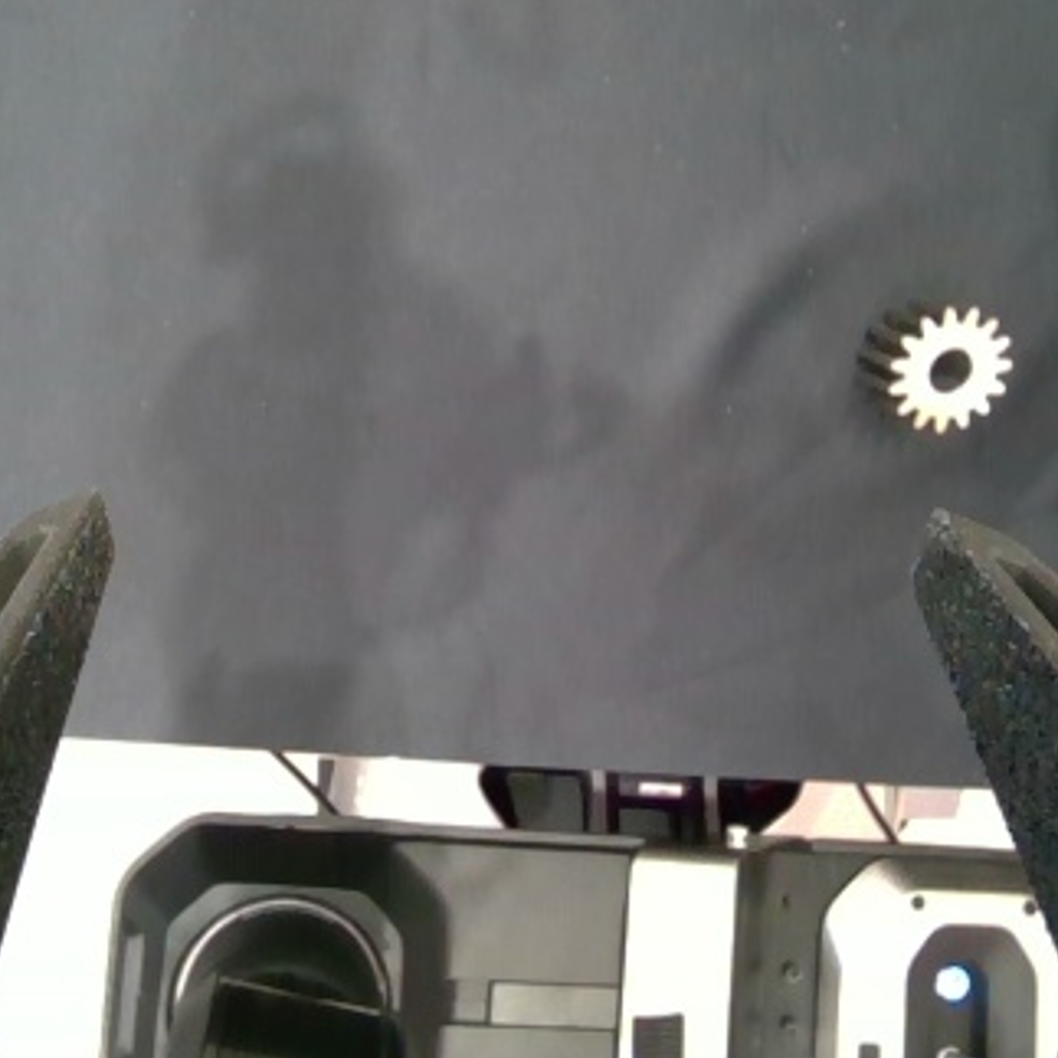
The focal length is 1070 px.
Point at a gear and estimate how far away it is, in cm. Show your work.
Position in the image: (938, 361)
Edge pixels: (901, 311), (984, 413)
Size in pixels = sqrt((984 - 901)^2 + (413 - 311)^2) = 132 px
Real size ≈ 4.4 cm
Depth = focal length * real size / size in pixels = 1070 * 4.4 / 132 = 35.7 cm
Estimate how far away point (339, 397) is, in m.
0.367
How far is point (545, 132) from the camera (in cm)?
34.1
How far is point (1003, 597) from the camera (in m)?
0.105
